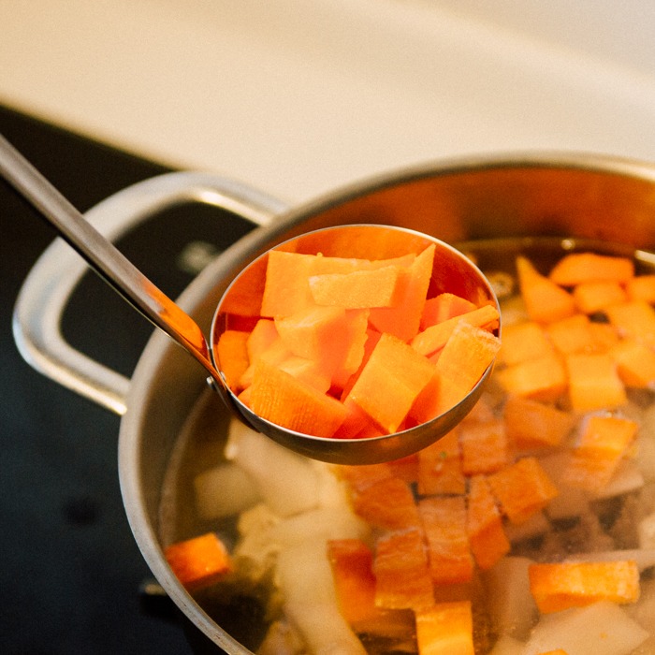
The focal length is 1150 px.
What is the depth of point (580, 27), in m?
0.539
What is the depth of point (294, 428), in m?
0.351
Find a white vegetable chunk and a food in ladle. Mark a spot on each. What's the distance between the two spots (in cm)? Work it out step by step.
White vegetable chunk: at (273, 471), depth ≈ 41.9 cm
Food in ladle: at (357, 345), depth ≈ 36.5 cm
Offset in the image plane ≈ 5.5 cm
Depth offset = 41.9 − 36.5 = 5.4 cm
Straight-line distance = √(offset in the image plane² + depth offset²) = √(5.5² + 5.4²) = 7.7 cm
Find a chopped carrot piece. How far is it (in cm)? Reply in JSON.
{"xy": [583, 584], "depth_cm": 37.6}
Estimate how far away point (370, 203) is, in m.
0.443
